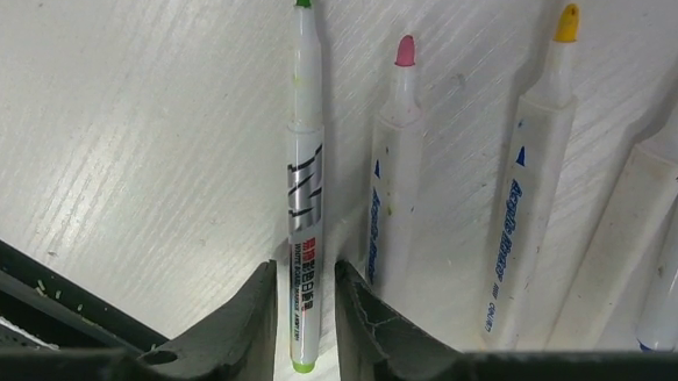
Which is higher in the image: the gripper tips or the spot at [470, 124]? In the image, the spot at [470, 124] appears higher than the gripper tips.
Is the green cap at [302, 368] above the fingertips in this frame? No.
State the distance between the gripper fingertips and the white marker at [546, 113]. The straight-line distance between the gripper tips and the white marker at [546, 113] is 3.3 inches.
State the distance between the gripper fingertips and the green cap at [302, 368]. The straight-line distance between the gripper tips and the green cap at [302, 368] is 1.8 inches.
